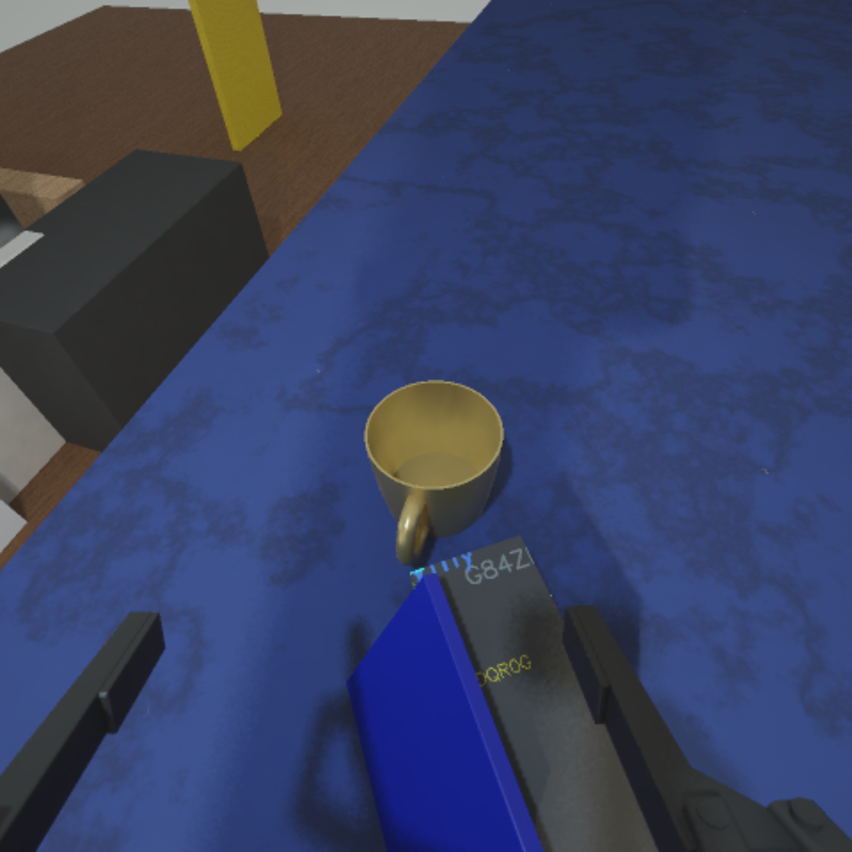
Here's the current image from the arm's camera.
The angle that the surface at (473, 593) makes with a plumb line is 90°.
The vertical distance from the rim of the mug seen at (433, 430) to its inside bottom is 6 centimetres.
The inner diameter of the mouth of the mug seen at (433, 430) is 8 centimetres.
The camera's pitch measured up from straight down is 39°.
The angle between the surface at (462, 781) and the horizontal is 64°.
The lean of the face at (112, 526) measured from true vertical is 90°.
